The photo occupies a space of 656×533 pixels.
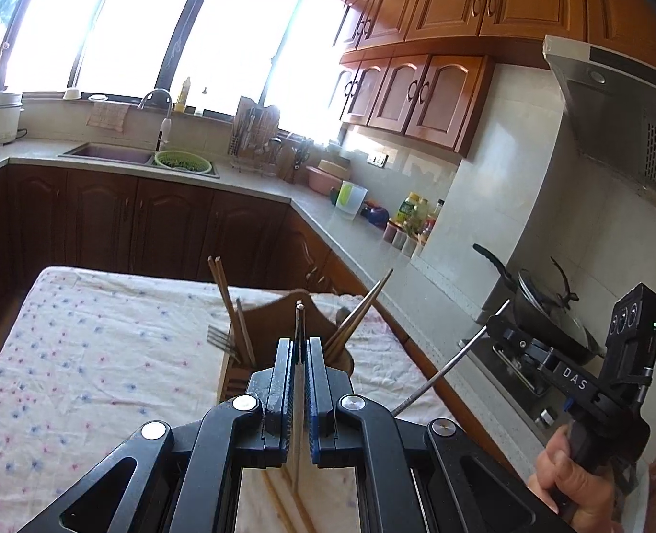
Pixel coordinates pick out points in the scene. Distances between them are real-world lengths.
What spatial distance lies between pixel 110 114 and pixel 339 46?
1.418 m

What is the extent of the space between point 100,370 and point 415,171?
1530 mm

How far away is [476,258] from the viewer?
880mm

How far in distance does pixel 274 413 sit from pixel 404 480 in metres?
0.042

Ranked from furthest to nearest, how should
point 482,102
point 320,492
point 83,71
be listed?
point 83,71 → point 482,102 → point 320,492

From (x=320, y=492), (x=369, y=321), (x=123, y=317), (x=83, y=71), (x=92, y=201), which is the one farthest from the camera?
(x=83, y=71)

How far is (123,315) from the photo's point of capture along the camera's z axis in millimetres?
411

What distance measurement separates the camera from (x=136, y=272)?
119.9 cm

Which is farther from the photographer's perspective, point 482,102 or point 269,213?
point 269,213

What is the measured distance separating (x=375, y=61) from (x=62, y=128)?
6.038 feet

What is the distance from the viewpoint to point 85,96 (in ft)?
3.720

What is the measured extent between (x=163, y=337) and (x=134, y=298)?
11.5 cm

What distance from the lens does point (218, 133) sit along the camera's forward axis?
5.042 feet

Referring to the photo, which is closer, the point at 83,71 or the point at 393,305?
the point at 393,305

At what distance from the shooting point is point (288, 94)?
1764 millimetres

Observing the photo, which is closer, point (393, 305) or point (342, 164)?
point (393, 305)

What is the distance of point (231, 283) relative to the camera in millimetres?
1456

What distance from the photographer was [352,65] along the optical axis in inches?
60.13

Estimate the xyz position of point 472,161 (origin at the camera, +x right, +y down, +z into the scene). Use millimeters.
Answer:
(518, -367, 910)

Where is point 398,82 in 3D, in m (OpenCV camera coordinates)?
(0.358, -0.867, 1.181)

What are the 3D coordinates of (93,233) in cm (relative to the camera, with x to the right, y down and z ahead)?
(-104.0, -15.7, 101.2)

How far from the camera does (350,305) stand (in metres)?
0.738

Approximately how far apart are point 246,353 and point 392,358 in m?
0.405
